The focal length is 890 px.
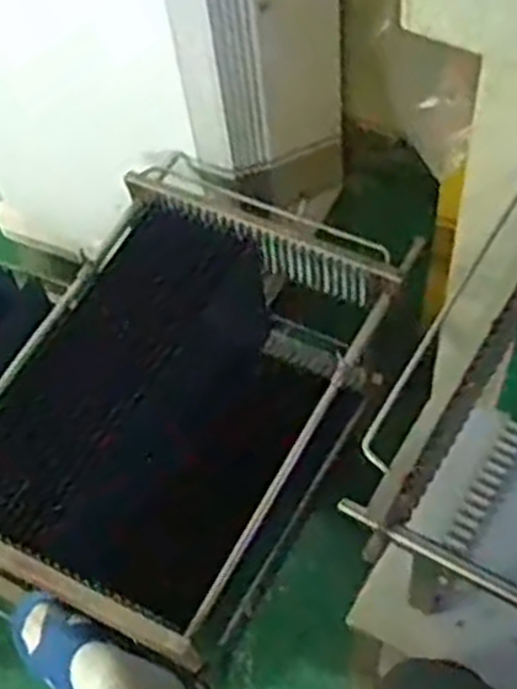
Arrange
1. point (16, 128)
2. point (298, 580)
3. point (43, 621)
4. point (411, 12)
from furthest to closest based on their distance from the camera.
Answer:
1. point (16, 128)
2. point (298, 580)
3. point (43, 621)
4. point (411, 12)

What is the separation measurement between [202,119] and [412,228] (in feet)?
2.402

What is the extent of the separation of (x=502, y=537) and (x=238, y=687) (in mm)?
566

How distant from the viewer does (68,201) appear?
1.696m

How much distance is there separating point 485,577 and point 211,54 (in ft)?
2.572

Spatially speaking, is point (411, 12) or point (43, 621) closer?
point (411, 12)

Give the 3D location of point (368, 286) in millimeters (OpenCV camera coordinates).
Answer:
(144, -75, 1174)

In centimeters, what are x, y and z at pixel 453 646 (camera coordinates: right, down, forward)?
(19.1, 29.5, 84.5)

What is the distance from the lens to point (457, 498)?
91.8cm

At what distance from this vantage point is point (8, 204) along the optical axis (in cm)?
174.3

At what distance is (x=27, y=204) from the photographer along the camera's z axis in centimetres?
171.3

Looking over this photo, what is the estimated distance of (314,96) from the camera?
168.3 cm

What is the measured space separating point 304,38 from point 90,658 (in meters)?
1.102

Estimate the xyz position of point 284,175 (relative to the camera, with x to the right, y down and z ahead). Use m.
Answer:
(0.048, -0.303, 1.655)

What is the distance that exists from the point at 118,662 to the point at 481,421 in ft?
1.702

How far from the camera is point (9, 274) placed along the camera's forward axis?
4.943 feet

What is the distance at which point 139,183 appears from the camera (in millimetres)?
1283

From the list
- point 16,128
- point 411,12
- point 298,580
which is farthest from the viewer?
point 16,128

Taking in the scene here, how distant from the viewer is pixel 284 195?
5.462 ft

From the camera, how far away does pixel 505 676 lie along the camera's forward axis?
835 mm

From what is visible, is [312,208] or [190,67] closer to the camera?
[190,67]

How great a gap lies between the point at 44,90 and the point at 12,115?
85mm
